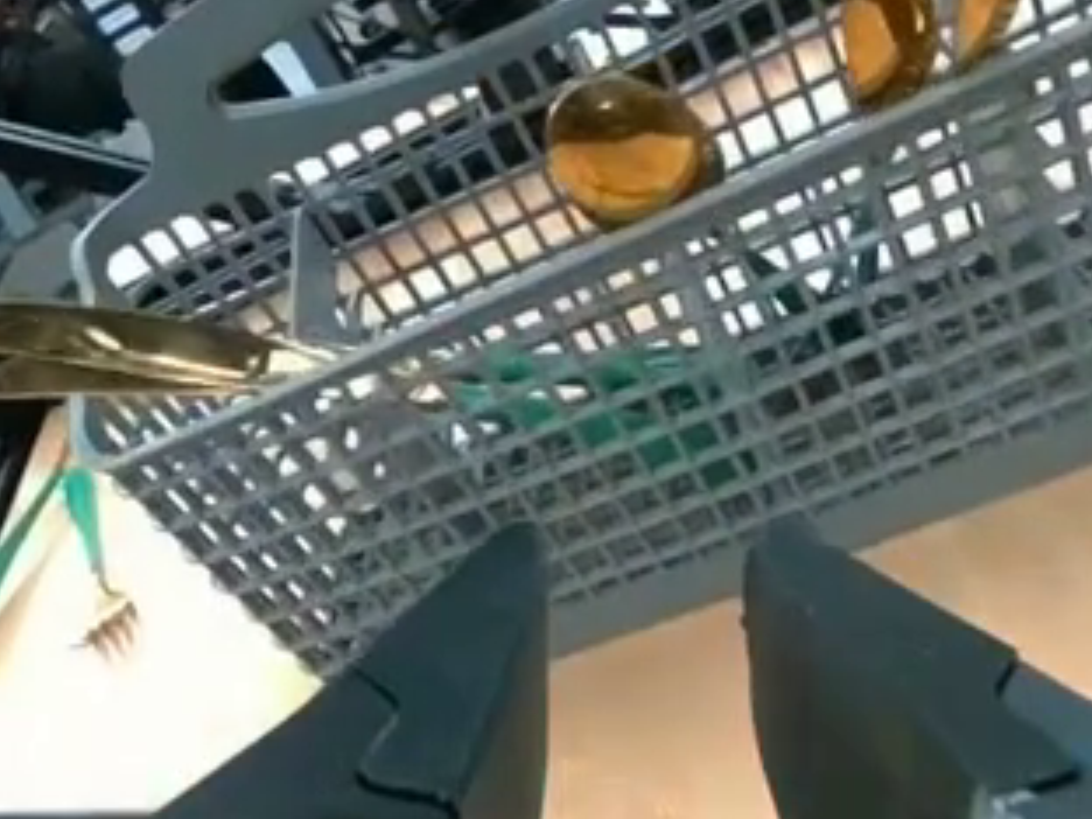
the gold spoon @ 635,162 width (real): 34 mm
